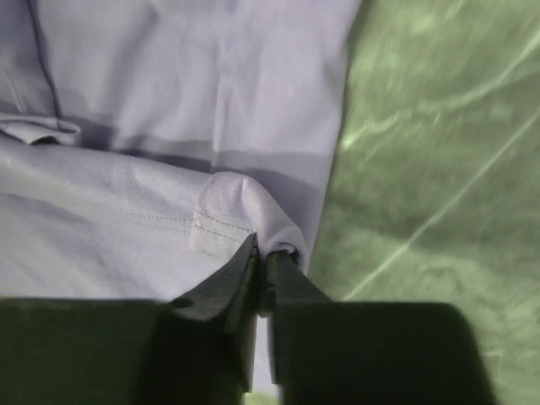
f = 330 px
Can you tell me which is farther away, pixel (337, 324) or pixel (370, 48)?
I'd go with pixel (370, 48).
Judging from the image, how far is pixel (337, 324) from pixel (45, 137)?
Around 0.224 m, point to point.
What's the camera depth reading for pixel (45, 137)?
The depth is 0.196 m.
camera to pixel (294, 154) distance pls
It's 0.167 m away.
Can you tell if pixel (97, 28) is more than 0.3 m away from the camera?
no
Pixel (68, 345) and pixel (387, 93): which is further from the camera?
Pixel (387, 93) is further away.
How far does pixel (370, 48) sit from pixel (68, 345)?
My estimate is 0.153 m.
